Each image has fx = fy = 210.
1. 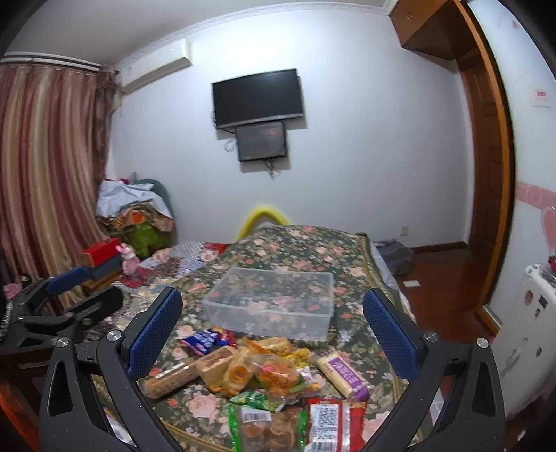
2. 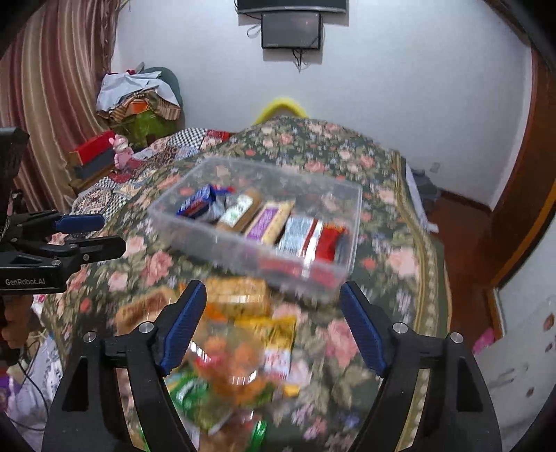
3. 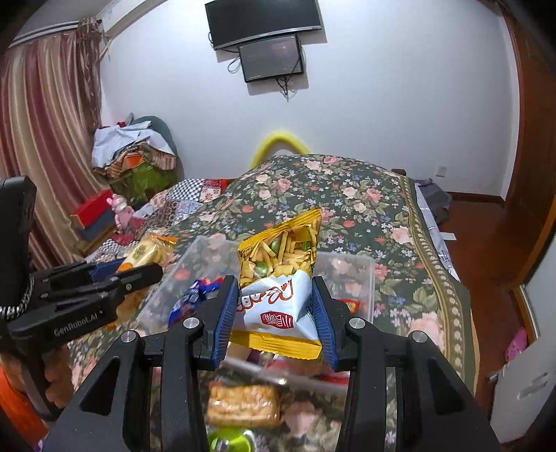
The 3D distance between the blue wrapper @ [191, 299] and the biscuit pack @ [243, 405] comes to 0.13 meters.
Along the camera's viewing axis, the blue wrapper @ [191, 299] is 0.23 meters out.
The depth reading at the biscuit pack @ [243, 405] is 0.16 meters.
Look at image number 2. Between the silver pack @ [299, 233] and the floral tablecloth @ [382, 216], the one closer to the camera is the silver pack.
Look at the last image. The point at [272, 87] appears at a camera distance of 1.22 meters.
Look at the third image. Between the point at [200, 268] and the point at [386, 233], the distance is 0.39 meters.
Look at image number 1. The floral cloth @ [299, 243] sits 0.91 meters from the camera.
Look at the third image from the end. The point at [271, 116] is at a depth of 1.52 meters.
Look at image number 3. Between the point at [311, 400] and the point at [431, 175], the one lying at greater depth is the point at [431, 175].
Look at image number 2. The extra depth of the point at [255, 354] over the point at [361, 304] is 0.07 meters.
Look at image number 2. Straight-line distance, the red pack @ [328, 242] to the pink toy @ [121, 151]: 1.16 meters.
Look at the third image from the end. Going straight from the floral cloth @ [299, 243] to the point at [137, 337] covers 0.86 meters.
